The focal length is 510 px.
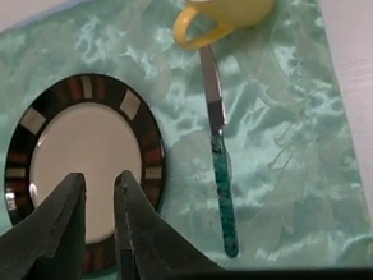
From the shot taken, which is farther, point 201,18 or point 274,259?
point 201,18

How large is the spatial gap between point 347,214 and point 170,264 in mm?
392

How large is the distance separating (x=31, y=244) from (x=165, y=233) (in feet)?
0.08

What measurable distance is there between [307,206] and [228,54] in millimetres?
166

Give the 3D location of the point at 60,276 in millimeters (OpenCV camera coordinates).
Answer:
(-23, 25, 92)

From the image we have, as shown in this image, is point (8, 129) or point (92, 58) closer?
point (92, 58)

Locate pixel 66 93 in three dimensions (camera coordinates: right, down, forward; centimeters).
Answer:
(-14.1, -5.4, 58.4)

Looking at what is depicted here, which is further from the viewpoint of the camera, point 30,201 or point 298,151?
point 30,201

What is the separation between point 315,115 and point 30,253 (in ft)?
1.35

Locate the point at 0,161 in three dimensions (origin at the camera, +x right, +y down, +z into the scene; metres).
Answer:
(-0.242, 0.029, 0.636)

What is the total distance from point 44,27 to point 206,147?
28.0cm

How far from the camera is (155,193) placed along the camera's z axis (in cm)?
50.9

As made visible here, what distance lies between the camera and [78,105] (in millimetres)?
582

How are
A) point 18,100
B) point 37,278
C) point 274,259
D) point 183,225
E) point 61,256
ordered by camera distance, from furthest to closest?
point 18,100
point 183,225
point 274,259
point 61,256
point 37,278

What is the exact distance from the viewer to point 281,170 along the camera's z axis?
477mm

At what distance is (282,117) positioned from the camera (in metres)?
0.48

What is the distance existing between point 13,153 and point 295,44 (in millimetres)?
351

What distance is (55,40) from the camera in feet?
2.03

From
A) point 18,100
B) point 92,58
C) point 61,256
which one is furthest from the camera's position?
point 18,100

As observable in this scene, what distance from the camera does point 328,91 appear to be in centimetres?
46.7

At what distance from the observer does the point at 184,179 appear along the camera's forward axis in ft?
1.70

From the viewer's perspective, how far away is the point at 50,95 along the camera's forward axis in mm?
590

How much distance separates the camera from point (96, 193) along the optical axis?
0.56m
